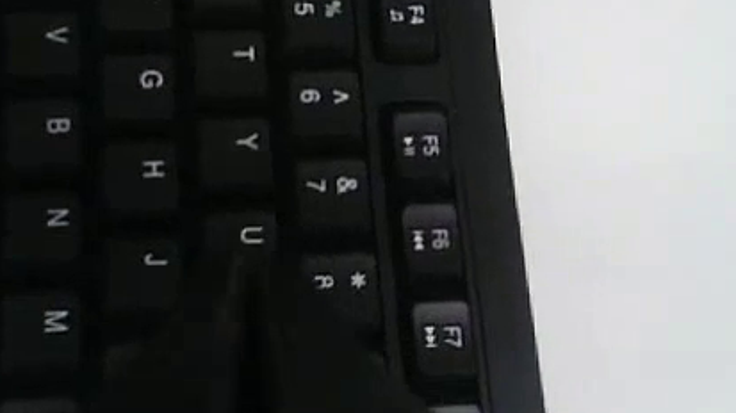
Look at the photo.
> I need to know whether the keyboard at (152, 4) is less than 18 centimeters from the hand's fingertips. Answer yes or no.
Yes
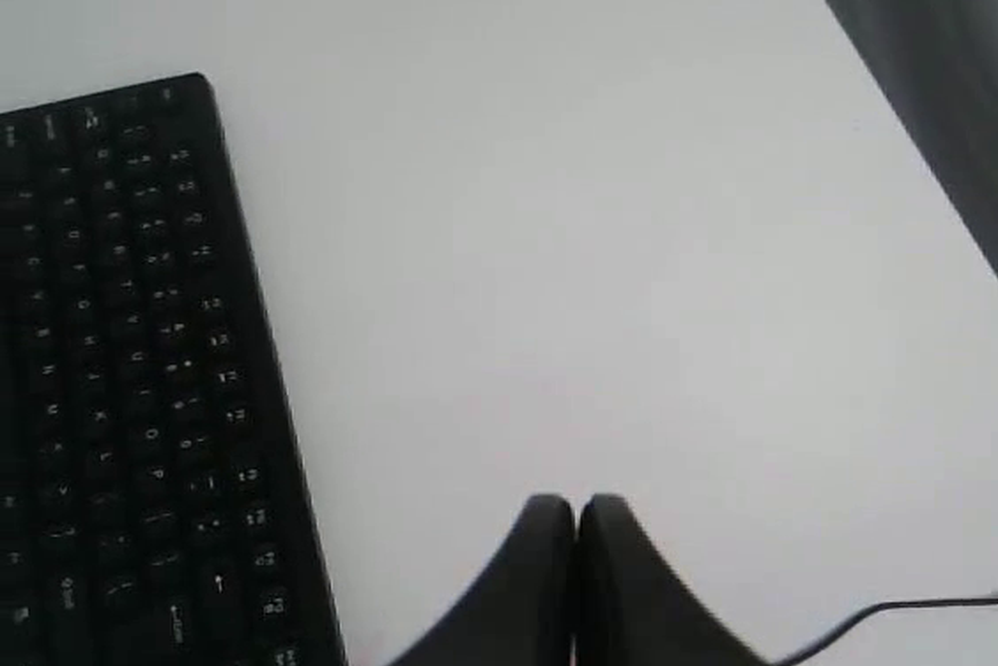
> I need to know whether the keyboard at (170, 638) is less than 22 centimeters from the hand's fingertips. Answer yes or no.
No
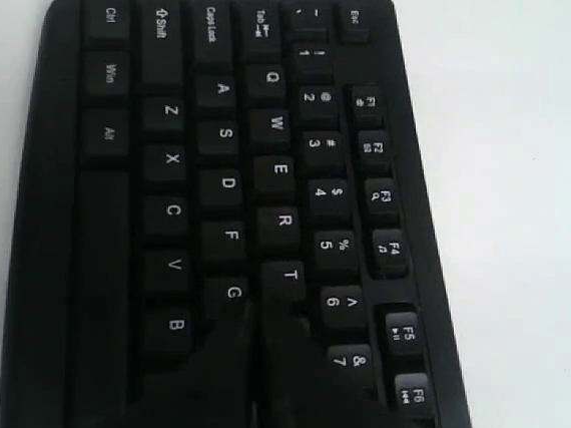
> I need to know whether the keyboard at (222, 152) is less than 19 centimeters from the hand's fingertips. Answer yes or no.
Yes
